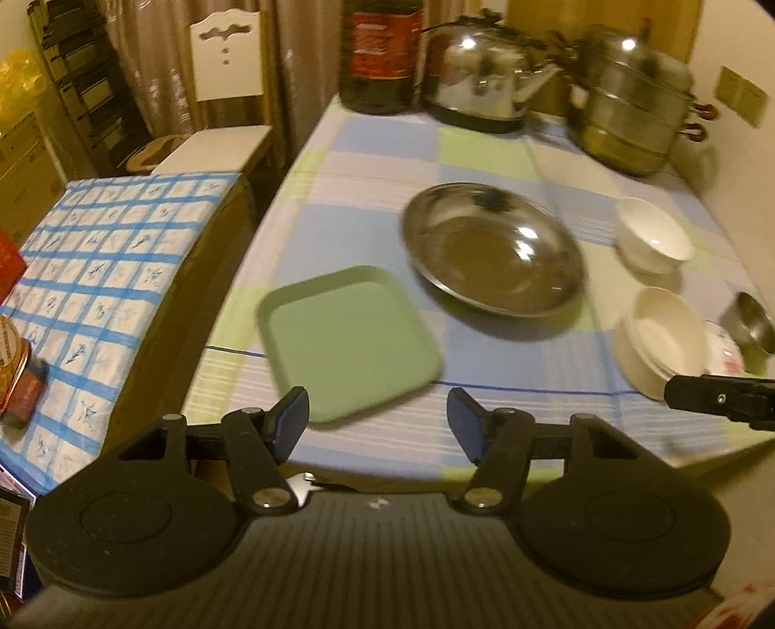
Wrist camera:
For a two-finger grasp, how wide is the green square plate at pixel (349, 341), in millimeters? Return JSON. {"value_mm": 139}
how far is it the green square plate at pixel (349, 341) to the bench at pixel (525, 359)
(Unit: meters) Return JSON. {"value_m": 0.162}
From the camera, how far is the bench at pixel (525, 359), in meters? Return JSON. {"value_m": 0.314}
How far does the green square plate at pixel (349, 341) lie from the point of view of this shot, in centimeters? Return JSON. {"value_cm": 31.3}
